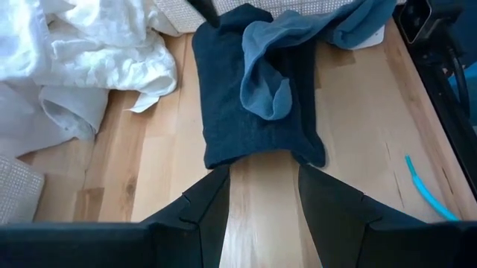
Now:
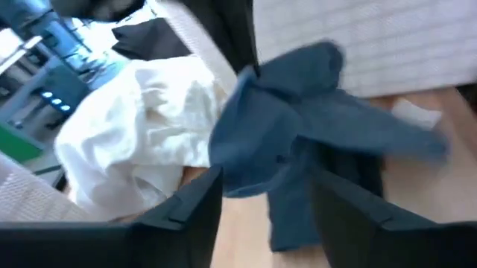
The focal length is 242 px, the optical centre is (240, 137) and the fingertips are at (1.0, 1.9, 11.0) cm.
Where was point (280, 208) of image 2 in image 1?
[214, 123]
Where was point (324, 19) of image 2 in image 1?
out of view
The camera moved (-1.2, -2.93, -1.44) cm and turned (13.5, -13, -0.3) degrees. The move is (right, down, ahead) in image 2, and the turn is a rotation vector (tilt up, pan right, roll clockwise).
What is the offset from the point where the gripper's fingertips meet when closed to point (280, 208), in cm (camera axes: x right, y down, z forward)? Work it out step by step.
Same point in image 1: (214, 123)
Lens distortion: small
With the camera's turn undone = (214, 123) rotated by (-13.5, 13, 0.3) degrees = (269, 181)
Disparity in y = 181 − 208 = -27 px
Pixels from centre = 181 − 137 = 44 px
Depth = (focal length × move down − pixels from centre × move ahead) ÷ disparity = (242 × (-2.93) − 44 × (-1.44)) ÷ (-27) = (-709.06 − (-63.36)) ÷ (-27) = -645.7 ÷ (-27) = 23.9 cm
Right of the camera = (x − centre x) × depth ÷ focal length = (280 − 240) × 23.9 ÷ 242 = 4.0 cm
Down from the camera = (y − centre y) × depth ÷ focal length = (208 − 137) × 23.9 ÷ 242 = 7.0 cm
From the fingertips = (right, down, depth) − fingertips = (4.0, 7.0, 23.9) − (1.0, 1.9, 11.0) = (3.0, 5.1, 12.9) cm
Between the fingers? no
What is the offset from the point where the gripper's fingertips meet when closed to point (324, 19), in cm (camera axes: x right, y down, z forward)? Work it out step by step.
Same point in image 1: out of view, so can't triangulate
Depth by eye ≈ 25.6 cm
Right of the camera ≈ 9.0 cm
Down from the camera ≈ -12.6 cm
From the fingertips = (right, down, depth) − fingertips = (9.0, -12.6, 25.6) − (1.0, 1.9, 11.0) = (8.0, -14.5, 14.6) cm
Between the fingers? no
